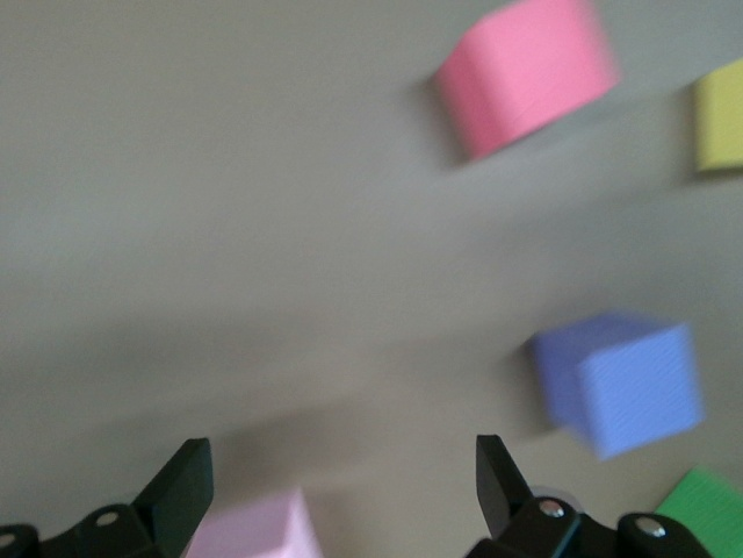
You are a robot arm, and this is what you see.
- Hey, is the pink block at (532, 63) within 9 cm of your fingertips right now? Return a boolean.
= false
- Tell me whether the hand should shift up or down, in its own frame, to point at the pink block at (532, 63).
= up
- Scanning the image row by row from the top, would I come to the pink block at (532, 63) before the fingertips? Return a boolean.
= true
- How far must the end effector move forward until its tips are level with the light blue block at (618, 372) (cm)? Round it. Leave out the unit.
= 8
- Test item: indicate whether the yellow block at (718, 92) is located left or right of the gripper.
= right
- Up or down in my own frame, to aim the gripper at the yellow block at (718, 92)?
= up
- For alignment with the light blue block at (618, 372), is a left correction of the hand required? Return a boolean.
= false
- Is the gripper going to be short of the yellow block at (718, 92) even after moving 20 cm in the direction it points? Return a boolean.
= false
